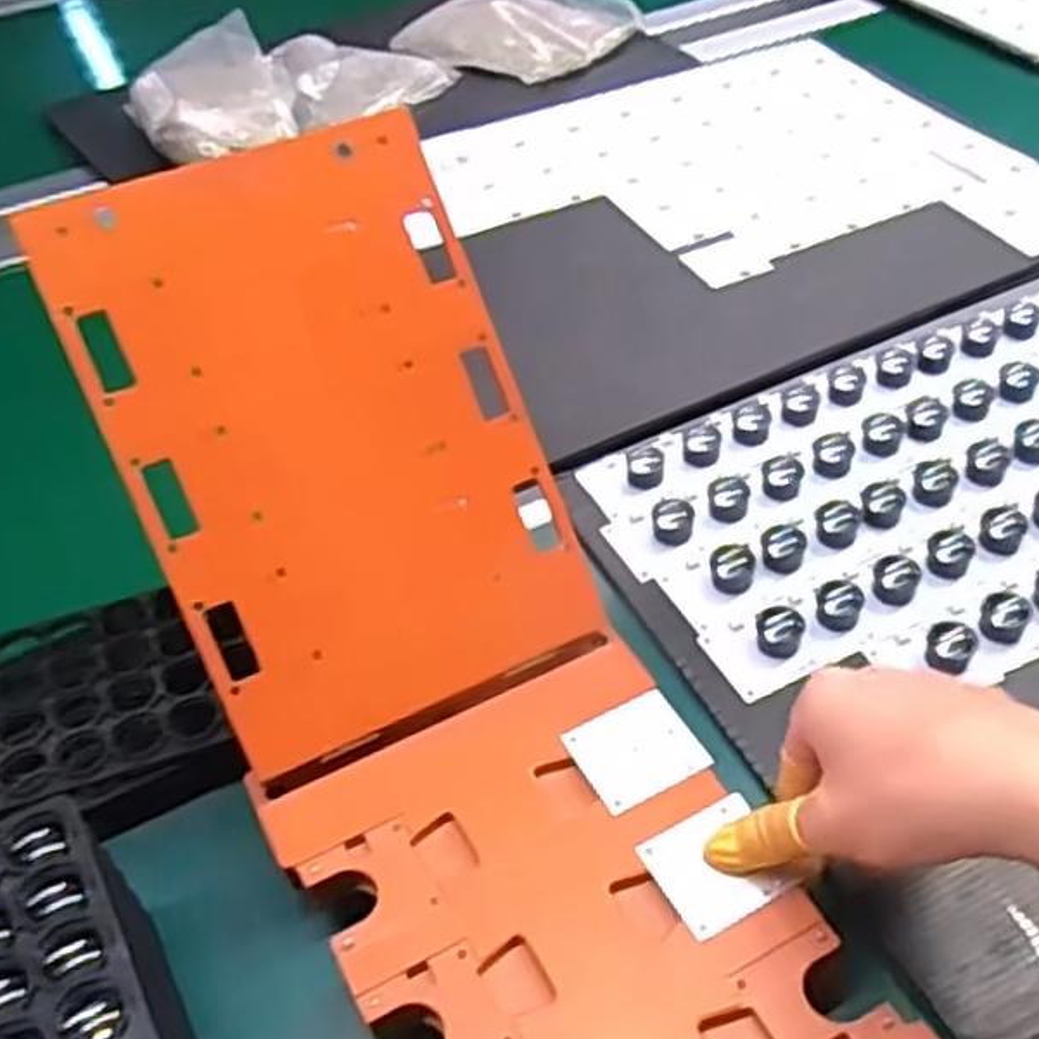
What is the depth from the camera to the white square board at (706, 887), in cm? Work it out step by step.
Edge pixels: (640, 862), (746, 801)
Physical span parallel to the image plane ≈ 4.6 cm
Span in the image = √((746 − 640)² + (862 − 801)²) = 122 px
Focal length ≈ 1120 px
Distance = focal length × physical span ÷ span in the image = 1120 × 4.6 ÷ 122 = 42.2 cm
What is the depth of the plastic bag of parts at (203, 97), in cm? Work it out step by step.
Edge pixels: (153, 147), (277, 65)
Physical span parallel to the image plane ≈ 11.9 cm
Span in the image = √((277 − 153)² + (147 − 65)²) = 149 px
Distance = focal length × physical span ÷ span in the image = 1120 × 11.9 ÷ 149 = 89.4 cm
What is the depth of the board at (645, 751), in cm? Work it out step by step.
Edge pixels: (585, 779), (687, 725)
Physical span parallel to the image plane ≈ 4.8 cm
Span in the image = √((687 − 585)² + (779 − 725)²) = 115 px
Distance = focal length × physical span ÷ span in the image = 1120 × 4.8 ÷ 115 = 46.7 cm
